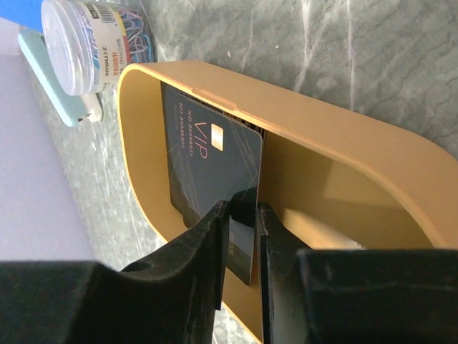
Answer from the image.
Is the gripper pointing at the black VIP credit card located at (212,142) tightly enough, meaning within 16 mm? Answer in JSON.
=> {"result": false}
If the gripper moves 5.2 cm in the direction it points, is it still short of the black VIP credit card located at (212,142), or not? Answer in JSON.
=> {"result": false}
